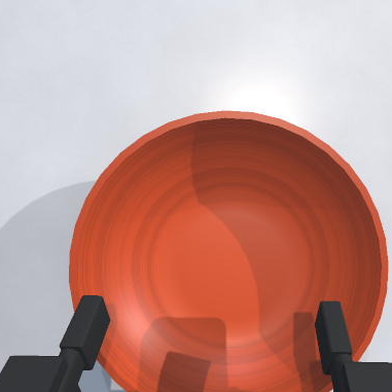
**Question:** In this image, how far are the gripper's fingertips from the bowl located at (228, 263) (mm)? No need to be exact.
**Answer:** 40 mm

